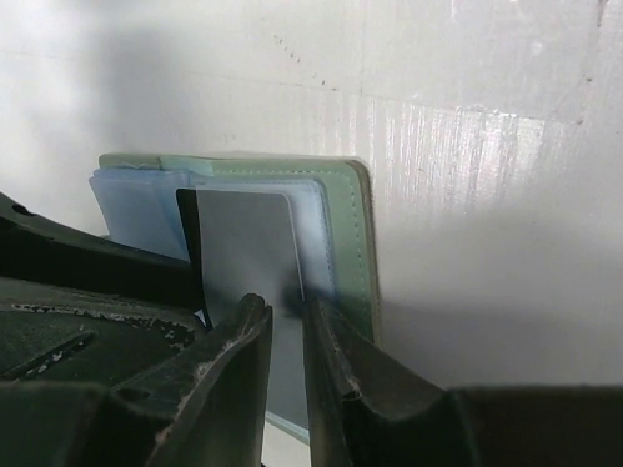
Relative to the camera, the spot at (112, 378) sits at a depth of 0.146 metres.
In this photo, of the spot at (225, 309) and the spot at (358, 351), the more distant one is the spot at (225, 309).
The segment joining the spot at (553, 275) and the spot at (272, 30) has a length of 0.094 metres.
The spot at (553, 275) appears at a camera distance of 0.101 metres.
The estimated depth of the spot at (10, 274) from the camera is 0.178 metres.
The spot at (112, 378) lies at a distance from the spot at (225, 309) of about 0.047 metres.
